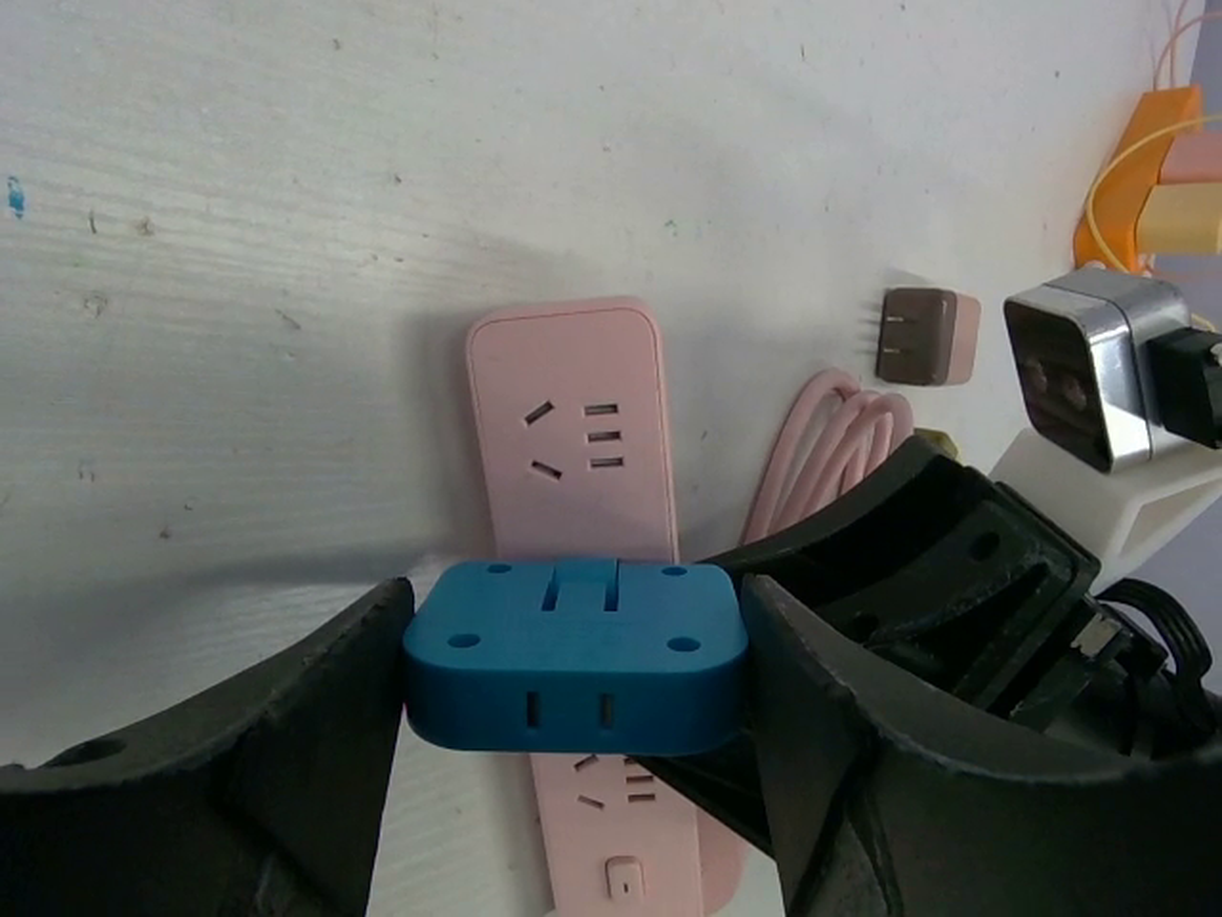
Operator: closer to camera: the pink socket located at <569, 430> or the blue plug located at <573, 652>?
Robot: blue plug
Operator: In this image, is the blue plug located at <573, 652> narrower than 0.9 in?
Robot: no
